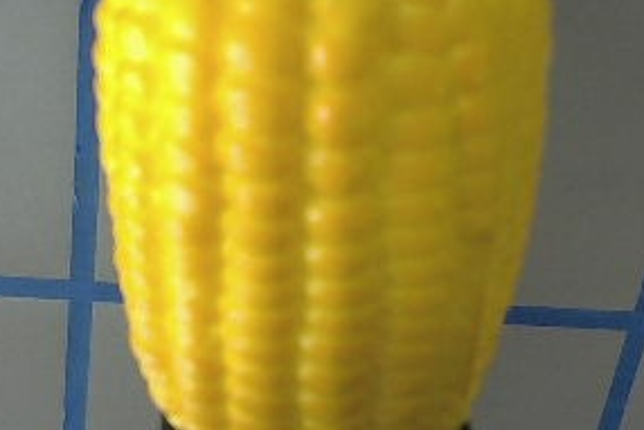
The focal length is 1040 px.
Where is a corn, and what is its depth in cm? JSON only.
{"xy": [320, 57], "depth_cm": 9.9}
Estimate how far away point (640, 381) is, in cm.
46.3
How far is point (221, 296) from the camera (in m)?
0.12
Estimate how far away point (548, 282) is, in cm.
44.0
